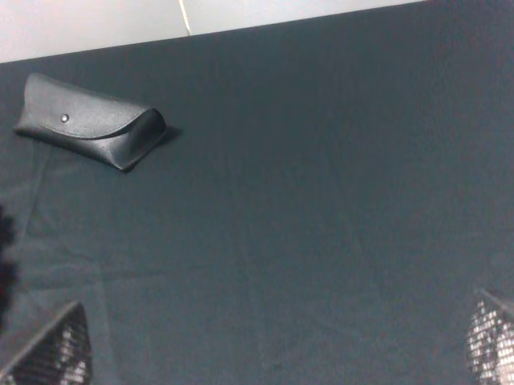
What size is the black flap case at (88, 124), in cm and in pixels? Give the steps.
Actual span ~ 15.4 cm
Edges: (23, 105), (155, 145)
Span in pixels = sqrt((155 - 23)**2 + (145 - 105)**2) = 138 px
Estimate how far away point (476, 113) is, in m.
0.49
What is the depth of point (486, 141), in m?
0.46
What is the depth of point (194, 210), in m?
0.45
